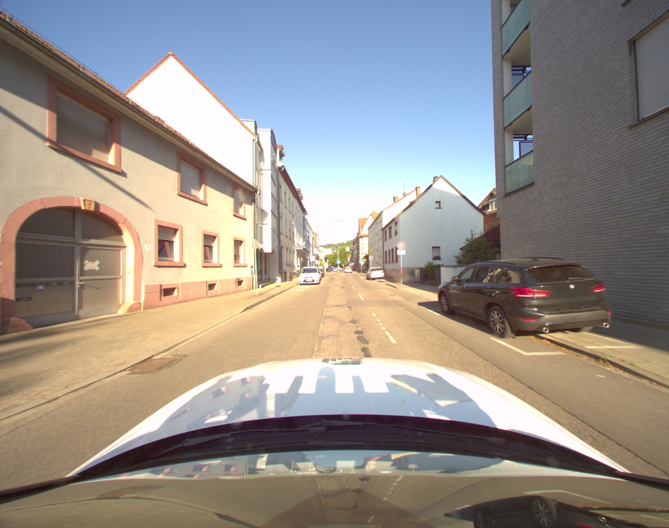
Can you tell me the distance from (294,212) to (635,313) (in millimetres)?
32250

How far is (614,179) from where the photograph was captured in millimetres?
6119

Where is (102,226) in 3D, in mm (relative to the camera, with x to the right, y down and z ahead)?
(-8579, -1281, 9083)

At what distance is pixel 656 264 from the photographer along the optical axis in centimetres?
534

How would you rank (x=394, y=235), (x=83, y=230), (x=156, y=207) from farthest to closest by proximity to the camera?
(x=394, y=235) → (x=156, y=207) → (x=83, y=230)

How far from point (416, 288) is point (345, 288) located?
4.71 m

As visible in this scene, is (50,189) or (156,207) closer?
(50,189)

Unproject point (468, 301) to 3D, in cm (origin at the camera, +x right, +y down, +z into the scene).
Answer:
(326, 98, 634)

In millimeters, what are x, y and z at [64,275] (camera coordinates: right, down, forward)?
(-7595, 358, 6912)

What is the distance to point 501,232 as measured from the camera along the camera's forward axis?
1030 cm

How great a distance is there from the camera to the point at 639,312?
18.6 feet

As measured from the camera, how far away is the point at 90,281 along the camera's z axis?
24.9 feet

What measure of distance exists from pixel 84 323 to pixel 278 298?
7.00 m

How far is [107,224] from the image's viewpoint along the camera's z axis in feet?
29.6

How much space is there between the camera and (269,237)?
63.1 feet

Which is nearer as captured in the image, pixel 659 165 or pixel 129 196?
pixel 659 165

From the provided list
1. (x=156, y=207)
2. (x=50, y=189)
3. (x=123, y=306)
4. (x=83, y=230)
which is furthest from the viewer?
(x=156, y=207)

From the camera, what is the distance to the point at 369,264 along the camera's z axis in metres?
54.8

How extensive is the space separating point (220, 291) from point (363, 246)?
64.0 m

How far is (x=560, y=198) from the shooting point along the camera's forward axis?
760 cm

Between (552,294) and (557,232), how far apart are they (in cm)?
443

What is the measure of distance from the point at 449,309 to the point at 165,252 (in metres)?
11.3

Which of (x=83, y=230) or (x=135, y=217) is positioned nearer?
(x=83, y=230)
